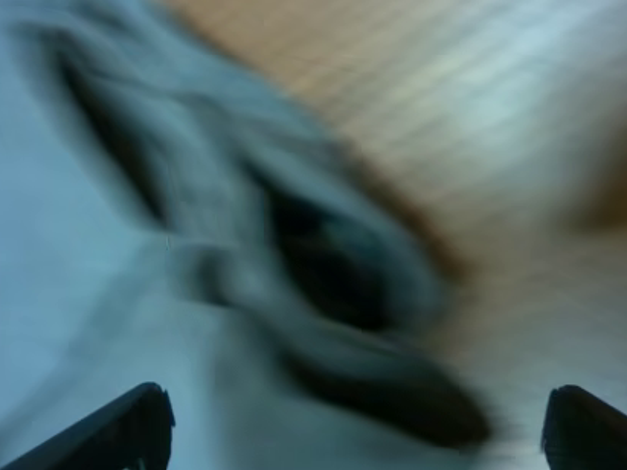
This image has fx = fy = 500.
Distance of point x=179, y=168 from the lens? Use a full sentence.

In camera coordinates, point x=179, y=168 has a depth of 179 millimeters.

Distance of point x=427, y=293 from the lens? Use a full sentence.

In camera coordinates, point x=427, y=293 has a depth of 153 millimeters.

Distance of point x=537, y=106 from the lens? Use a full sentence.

In camera coordinates, point x=537, y=106 has a depth of 126 millimeters.

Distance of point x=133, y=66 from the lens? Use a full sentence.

In camera coordinates, point x=133, y=66 has a depth of 186 millimeters.

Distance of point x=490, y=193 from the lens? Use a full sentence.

In camera coordinates, point x=490, y=193 has a depth of 138 millimeters.

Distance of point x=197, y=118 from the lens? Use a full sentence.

In camera coordinates, point x=197, y=118 has a depth of 174 millimeters.

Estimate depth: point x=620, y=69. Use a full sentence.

The camera depth at point x=620, y=69 is 114 millimeters.

